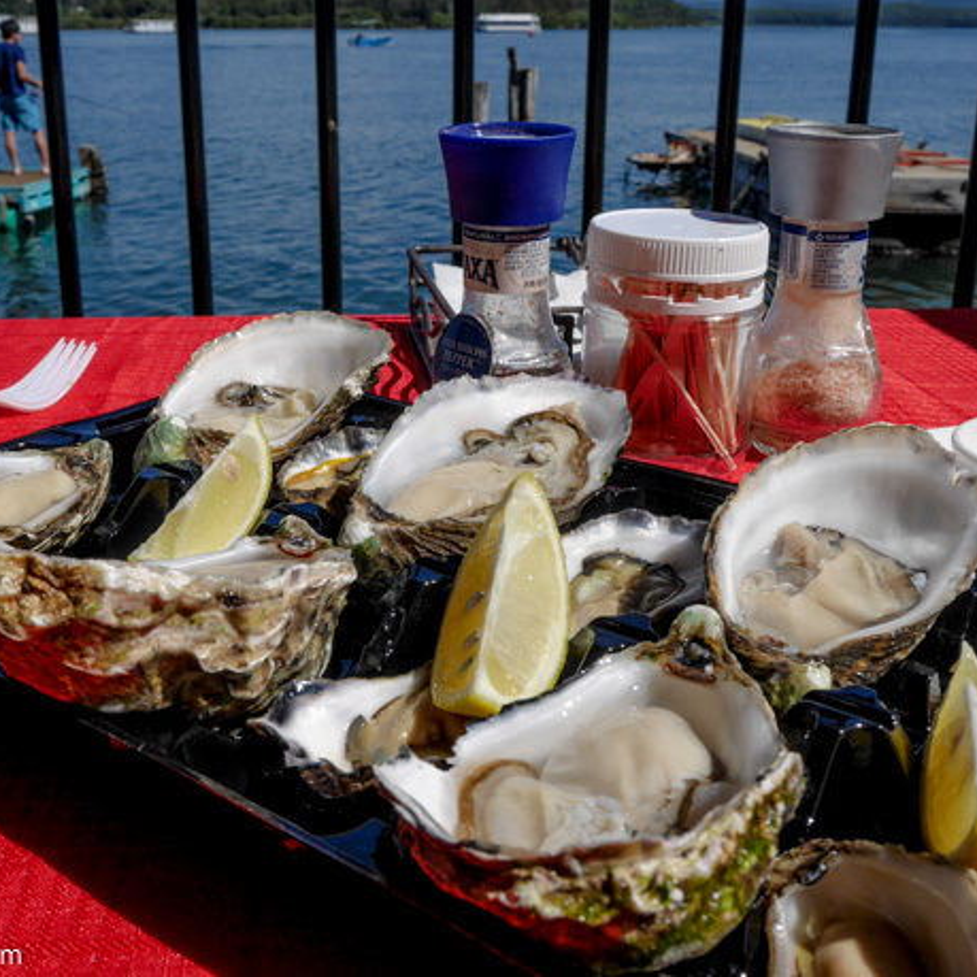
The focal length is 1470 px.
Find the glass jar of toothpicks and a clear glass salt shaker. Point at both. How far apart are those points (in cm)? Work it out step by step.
Glass jar of toothpicks: at (675, 324), depth ≈ 50.6 cm
Clear glass salt shaker: at (820, 282), depth ≈ 52.9 cm
Offset in the image plane ≈ 5.9 cm
Depth offset = 52.9 - 50.6 = 2.3 cm
Distance = sqrt(offset in the image plane^2 + depth offset^2) = sqrt(5.9^2 + 2.3^2) = 6.3 cm
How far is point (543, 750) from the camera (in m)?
0.336
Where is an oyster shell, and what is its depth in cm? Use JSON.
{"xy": [152, 618], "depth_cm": 33.7}
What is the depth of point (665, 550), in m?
0.423
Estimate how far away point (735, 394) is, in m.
0.526
